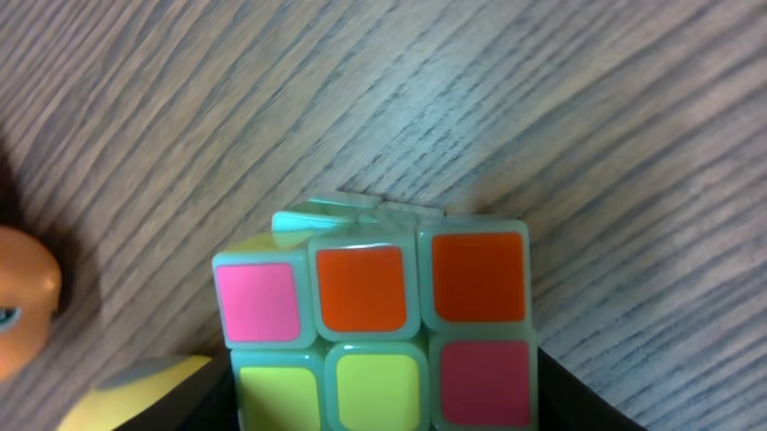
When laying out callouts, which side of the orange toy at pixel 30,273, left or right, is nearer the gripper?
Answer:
Right.
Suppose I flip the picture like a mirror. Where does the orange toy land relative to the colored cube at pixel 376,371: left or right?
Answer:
Right.
